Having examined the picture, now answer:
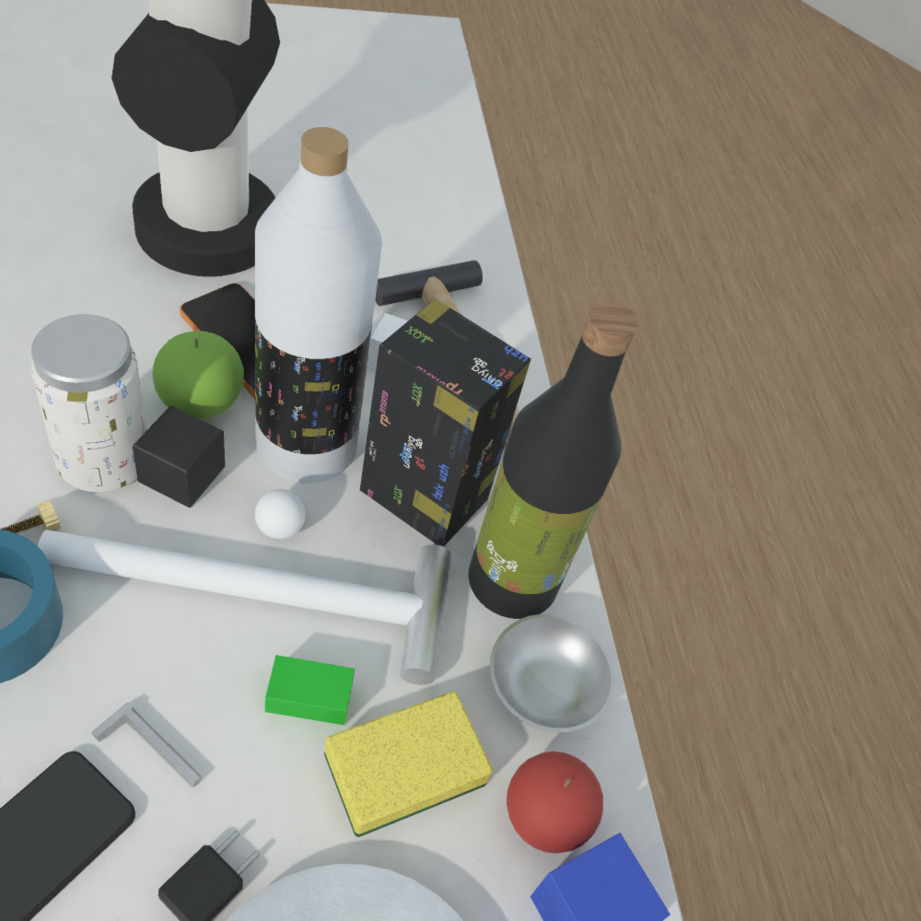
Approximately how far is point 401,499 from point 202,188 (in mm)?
359

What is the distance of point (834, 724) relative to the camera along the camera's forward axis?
1807 mm

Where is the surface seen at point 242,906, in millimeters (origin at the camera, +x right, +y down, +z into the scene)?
(-137, 280, 637)

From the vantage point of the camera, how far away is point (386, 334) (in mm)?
925

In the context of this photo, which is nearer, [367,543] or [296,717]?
[296,717]

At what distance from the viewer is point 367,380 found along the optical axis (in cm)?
94.4

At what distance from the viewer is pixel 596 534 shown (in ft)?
6.490

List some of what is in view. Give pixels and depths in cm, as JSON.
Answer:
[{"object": "plug", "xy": [204, 883], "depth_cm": 64.5}, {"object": "box", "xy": [439, 419], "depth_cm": 73.7}]

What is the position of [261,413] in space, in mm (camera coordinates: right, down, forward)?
(-161, -38, 821)

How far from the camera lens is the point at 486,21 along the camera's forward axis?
121.50 inches

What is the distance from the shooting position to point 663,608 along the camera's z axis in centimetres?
189.9

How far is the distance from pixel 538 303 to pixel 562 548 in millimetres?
1678

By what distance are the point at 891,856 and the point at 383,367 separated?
1.408 meters

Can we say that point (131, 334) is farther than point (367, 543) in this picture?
Yes

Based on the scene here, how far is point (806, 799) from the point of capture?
1711mm

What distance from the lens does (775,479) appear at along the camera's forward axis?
213.9 centimetres

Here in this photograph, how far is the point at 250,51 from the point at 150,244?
0.218m

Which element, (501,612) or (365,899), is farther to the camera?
(501,612)
